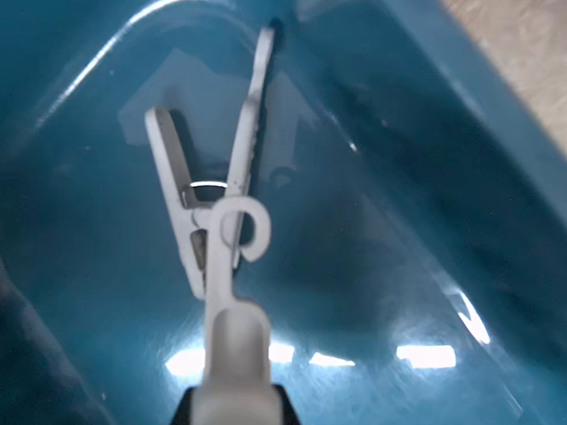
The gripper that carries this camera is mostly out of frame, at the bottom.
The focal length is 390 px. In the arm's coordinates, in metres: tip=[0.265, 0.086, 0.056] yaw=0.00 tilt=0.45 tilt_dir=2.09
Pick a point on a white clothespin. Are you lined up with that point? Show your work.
White clothespin: at (234, 330)
Spot straight below the gripper: (237, 415)
Gap right in the image ≈ 0.002 m
Gap up in the image ≈ 0.024 m
Image right, in the arm's axes = (cos(yaw), sin(yaw)) = (cos(0.00), sin(0.00)) = (1.000, 0.000)
Image up, in the arm's axes = (-sin(yaw), cos(yaw)) = (0.000, 1.000)
Move = gap right × image right + gap up × image up = 0.002 × (1.000, 0.000) + 0.024 × (0.000, 1.000) = (0.002, 0.024) m
New position = tip + move = (0.265, 0.086) + (0.002, 0.024) = (0.267, 0.110) m
Distance to move = √(0.002² + 0.024²) = 0.024 m
Lined up (within 0.02 m)? 0.024 ≥ 0.02, so no
